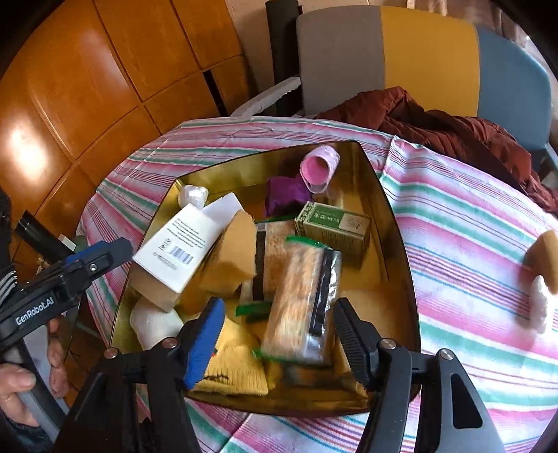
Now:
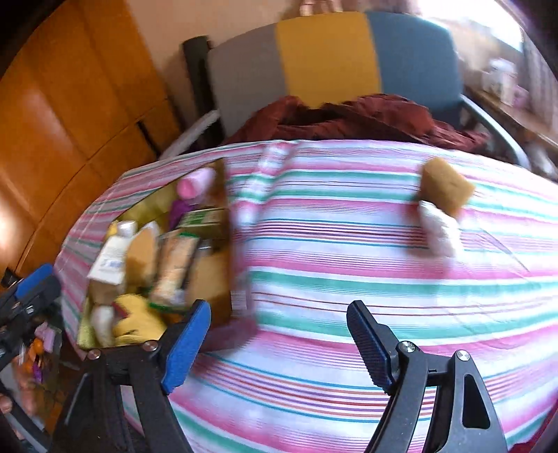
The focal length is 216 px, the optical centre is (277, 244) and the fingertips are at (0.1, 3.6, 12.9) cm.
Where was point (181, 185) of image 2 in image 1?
[304, 164]
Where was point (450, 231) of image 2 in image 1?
[548, 311]
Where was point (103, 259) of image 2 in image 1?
[165, 237]
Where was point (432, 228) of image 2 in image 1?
[540, 305]
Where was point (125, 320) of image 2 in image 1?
[211, 359]
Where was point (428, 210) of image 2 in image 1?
[541, 286]
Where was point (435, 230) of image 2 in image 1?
[541, 308]
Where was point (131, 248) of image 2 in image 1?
[223, 243]
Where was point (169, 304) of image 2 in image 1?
[293, 358]
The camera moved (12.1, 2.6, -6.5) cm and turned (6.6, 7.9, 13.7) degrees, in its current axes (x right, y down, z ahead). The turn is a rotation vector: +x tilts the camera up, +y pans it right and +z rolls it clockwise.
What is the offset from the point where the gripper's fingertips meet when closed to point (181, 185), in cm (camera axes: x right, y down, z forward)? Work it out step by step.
Same point in image 1: (304, 164)
Lens distortion: too large to triangulate
Depth: about 29.0 cm
Right of the camera: about -14.4 cm
Down from the camera: about -8.7 cm
From the fingertips = (right, down, depth) - fingertips = (-14.4, -8.7, 29.0) - (0.1, 3.6, 12.9) = (-14.5, -12.3, 16.1) cm
Would closing now pinch that exact spot? no
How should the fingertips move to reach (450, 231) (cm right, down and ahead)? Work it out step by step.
Same point in image 1: (548, 311)
Lens distortion: too large to triangulate
Depth: about 17.2 cm
Right of the camera: about 18.1 cm
Down from the camera: about -1.3 cm
From the fingertips = (right, down, depth) - fingertips = (18.1, -1.3, 17.2) - (0.1, 3.6, 12.9) = (18.0, -4.9, 4.3) cm
Would closing now pinch that exact spot? no
